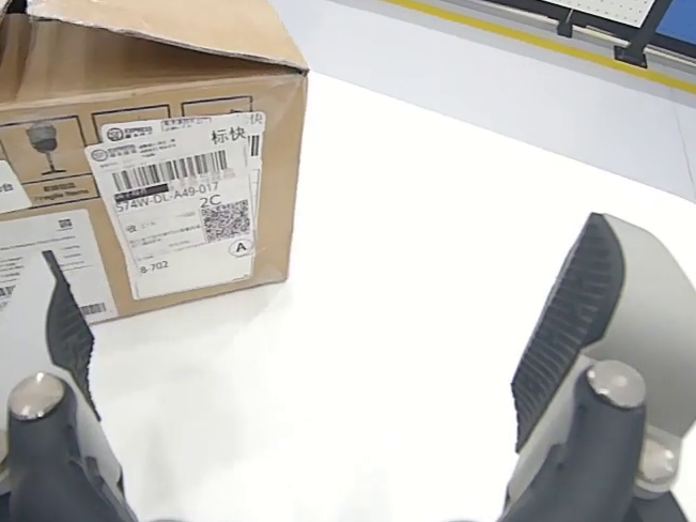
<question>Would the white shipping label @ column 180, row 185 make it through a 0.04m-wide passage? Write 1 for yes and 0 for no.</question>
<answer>0</answer>
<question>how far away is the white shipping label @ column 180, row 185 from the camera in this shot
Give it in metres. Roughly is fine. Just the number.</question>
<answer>0.27</answer>
